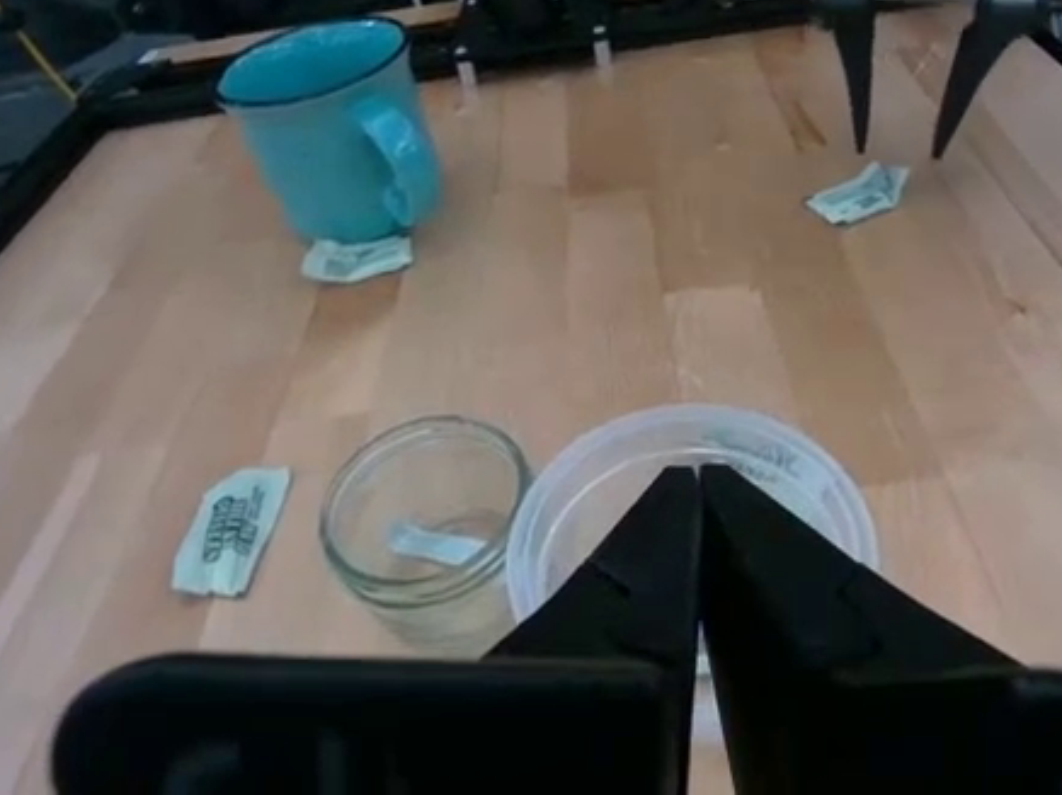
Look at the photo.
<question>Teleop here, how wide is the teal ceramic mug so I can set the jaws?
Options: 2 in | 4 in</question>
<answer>4 in</answer>
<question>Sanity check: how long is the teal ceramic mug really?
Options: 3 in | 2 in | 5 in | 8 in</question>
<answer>5 in</answer>
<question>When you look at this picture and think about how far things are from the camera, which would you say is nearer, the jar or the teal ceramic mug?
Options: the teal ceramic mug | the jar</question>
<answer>the jar</answer>
